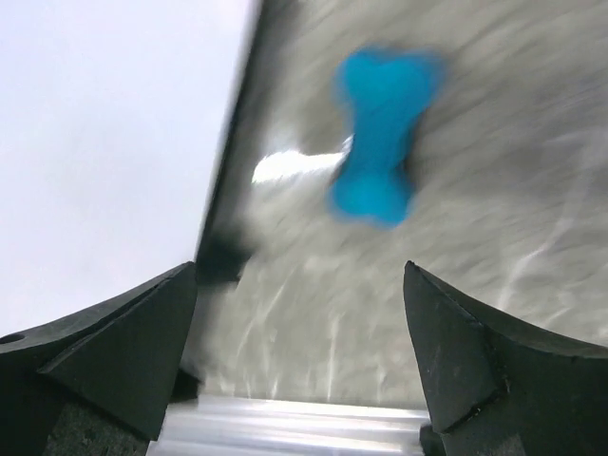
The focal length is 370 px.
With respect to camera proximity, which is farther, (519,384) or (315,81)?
(315,81)

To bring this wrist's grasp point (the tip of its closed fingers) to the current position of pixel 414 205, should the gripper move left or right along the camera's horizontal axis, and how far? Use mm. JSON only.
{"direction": "right", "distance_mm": 56}

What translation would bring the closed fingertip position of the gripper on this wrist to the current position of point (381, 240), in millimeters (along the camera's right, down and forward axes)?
(43, -11, 52)

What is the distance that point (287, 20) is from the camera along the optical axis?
157 mm

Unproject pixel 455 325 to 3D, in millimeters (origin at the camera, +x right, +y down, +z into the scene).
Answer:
(36, 25, 94)

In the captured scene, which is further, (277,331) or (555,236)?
(277,331)

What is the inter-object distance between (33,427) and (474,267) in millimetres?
185

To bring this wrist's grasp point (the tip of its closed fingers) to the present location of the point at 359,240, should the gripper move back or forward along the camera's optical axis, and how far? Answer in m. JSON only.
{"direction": "forward", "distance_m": 0.056}

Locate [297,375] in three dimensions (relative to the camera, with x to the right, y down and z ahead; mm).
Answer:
(-11, 115, 287)

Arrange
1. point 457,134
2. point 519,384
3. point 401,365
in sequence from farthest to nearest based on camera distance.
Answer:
1. point 401,365
2. point 457,134
3. point 519,384

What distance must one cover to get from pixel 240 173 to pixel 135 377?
127 millimetres

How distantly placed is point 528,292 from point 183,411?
0.336m

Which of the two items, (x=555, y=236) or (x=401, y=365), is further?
(x=401, y=365)

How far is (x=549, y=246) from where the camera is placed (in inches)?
6.88

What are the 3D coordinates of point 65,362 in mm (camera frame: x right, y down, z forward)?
(-47, 26, 71)

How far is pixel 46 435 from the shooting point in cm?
6.9

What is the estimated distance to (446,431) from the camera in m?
0.100

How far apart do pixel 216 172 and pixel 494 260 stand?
147mm

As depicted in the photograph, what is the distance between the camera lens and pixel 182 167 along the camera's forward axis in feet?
0.603

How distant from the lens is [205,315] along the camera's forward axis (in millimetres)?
281

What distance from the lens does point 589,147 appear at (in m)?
0.149

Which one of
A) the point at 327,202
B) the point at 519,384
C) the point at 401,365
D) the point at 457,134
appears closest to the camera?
the point at 519,384

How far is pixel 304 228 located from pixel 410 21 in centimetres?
11.4

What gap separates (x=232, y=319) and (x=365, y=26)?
21.1 cm

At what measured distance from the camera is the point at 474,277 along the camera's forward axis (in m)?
0.196

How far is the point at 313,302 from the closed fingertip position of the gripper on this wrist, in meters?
0.096

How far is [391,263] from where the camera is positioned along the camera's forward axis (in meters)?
0.206
